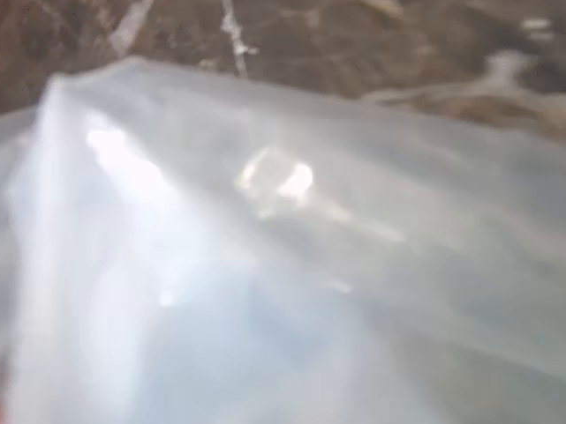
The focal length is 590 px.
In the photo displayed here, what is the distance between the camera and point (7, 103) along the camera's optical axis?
0.517 ft

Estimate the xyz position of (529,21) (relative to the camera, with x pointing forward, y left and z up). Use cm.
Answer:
(7.5, -3.3, 2.4)

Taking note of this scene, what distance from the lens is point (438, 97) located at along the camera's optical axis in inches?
3.38

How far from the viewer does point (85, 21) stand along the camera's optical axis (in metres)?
0.129

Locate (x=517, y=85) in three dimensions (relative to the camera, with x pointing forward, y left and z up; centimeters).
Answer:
(7.8, -3.2, 1.6)

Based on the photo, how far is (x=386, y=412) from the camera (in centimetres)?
10.1

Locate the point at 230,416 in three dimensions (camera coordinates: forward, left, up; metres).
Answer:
(0.110, 0.009, -0.032)

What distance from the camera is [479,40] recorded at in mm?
80

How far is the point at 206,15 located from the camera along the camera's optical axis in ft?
0.354

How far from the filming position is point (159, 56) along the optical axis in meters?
0.118

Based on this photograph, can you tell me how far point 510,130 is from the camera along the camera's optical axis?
0.267ft

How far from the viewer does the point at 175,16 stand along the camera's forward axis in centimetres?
11.3
